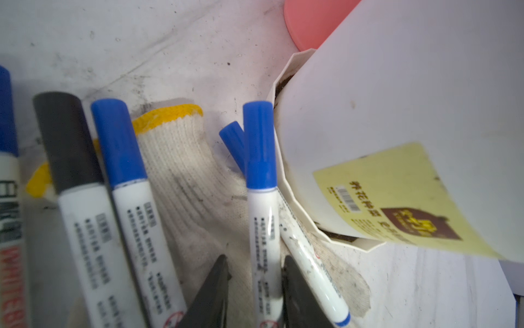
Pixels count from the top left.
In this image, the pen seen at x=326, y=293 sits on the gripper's right.
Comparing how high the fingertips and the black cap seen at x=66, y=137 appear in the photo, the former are lower.
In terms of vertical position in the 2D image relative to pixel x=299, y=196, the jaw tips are further down.
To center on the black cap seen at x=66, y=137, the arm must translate left.
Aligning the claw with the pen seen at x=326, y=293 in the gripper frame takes 1.7 inches to the right and 1.2 inches down.
